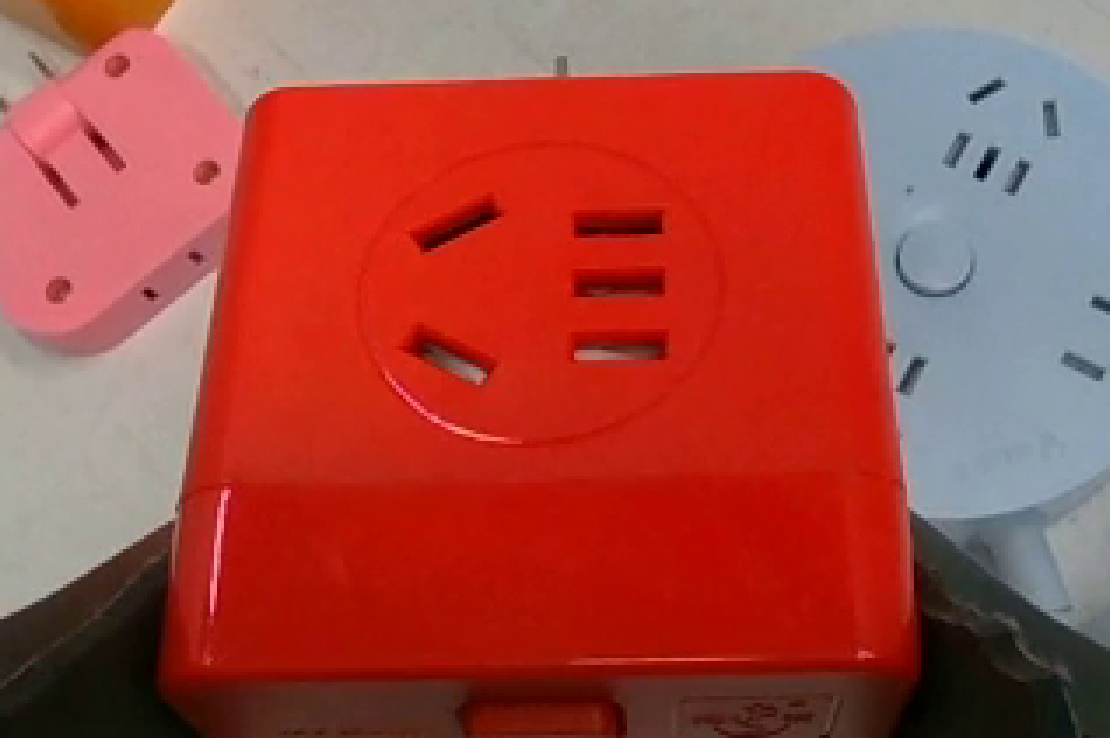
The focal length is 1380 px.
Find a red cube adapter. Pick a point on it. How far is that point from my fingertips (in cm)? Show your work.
Where the fingertips would meet: pixel (562, 526), depth: about 14.9 cm
Red cube adapter: pixel (544, 512), depth: about 10.7 cm
Forward = object depth - fingertip depth = 10.7 - 14.9 = -4.2 cm
Right of the fingertips: about 0.0 cm
Down from the fingertips: about -0.6 cm
Straight-line distance = sqrt(forward^2 + right^2 + down^2) = sqrt((-4.2)^2 + 0.0^2 + (-0.6)^2) = 4.2 cm
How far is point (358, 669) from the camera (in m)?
0.102
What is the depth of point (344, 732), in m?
0.111
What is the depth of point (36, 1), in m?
0.304
